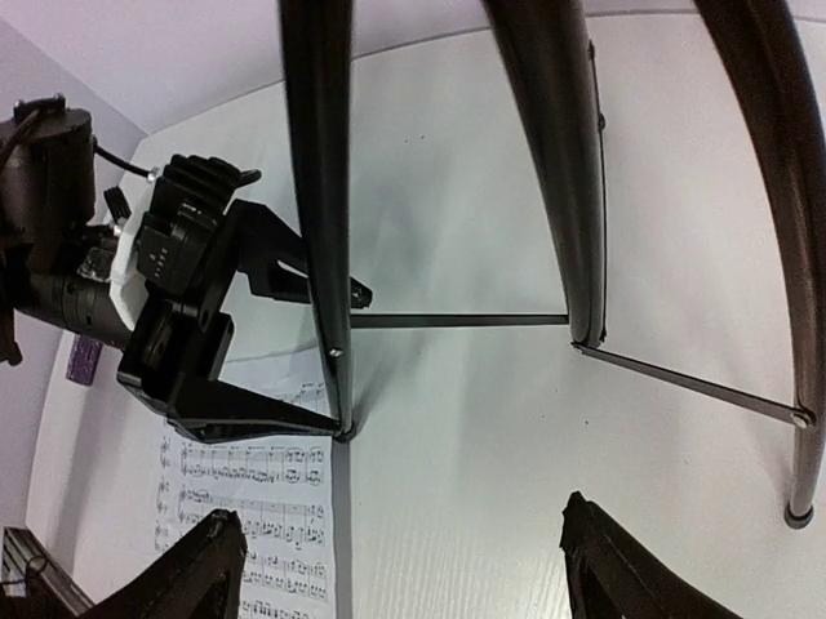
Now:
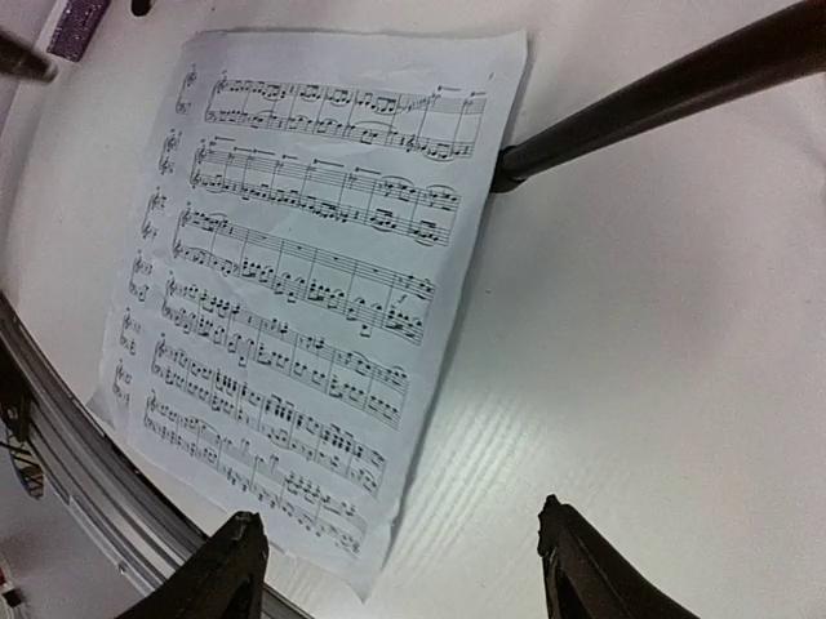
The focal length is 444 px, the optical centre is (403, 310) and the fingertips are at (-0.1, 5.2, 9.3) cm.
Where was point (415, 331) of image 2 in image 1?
[321, 538]
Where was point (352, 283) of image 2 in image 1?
[284, 518]
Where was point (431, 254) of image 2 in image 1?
[319, 490]
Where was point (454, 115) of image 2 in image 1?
[313, 401]
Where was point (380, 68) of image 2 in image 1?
[272, 380]
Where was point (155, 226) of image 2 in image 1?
[165, 503]
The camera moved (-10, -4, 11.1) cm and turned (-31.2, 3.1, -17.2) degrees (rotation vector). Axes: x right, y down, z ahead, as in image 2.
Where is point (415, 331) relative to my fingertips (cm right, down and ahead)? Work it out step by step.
Same point in image 1: (321, 538)
Lens distortion: too large to triangulate
Depth ≈ 20.9 cm
Right of the camera = (x − centre x) × depth ÷ focal length = (415 − 403) × 20.9 ÷ 444 = 0.6 cm
Down from the camera = (y − centre y) × depth ÷ focal length = (331 − 310) × 20.9 ÷ 444 = 1.0 cm
Offset = (right, down, depth) − fingertips = (0.6, 1.0, 20.9) − (-0.1, 5.2, 9.3) = (0.7, -4.2, 11.6) cm
If I closed now, would that point be between the fingertips? no
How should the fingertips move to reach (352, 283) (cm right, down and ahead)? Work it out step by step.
Same point in image 1: (284, 518)
Lens distortion: too large to triangulate
Depth ≈ 21.8 cm
Right of the camera = (x − centre x) × depth ÷ focal length = (352 − 403) × 21.8 ÷ 444 = -2.5 cm
Down from the camera = (y − centre y) × depth ÷ focal length = (283 − 310) × 21.8 ÷ 444 = -1.3 cm
Offset = (right, down, depth) − fingertips = (-2.5, -1.3, 21.8) − (-0.1, 5.2, 9.3) = (-2.4, -6.5, 12.5) cm
If I closed now, would that point be between the fingertips? no
